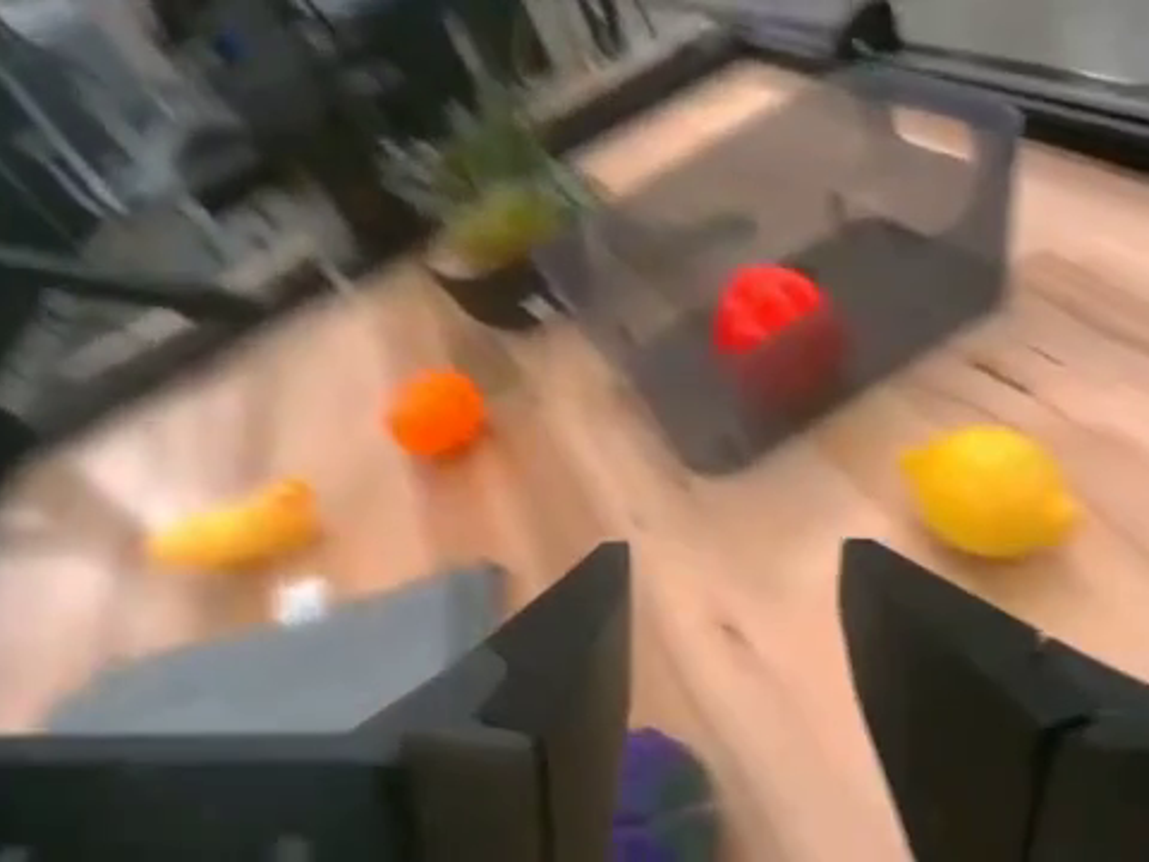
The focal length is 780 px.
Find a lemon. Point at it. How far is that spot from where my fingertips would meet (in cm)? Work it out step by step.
Where the fingertips would meet: at (739, 568), depth ≈ 10.9 cm
Lemon: at (982, 475), depth ≈ 24.7 cm
Ahead = object depth − fingertip depth = 24.7 − 10.9 = 13.8 cm
Right of the fingertips ≈ 9.1 cm
Down from the fingertips ≈ -0.6 cm
Distance = √(ahead² + right² + down²) = √(13.8² + 9.1² + (-0.6)²) = 16.5 cm
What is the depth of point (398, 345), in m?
0.55
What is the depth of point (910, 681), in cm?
8.1
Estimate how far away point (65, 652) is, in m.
0.43
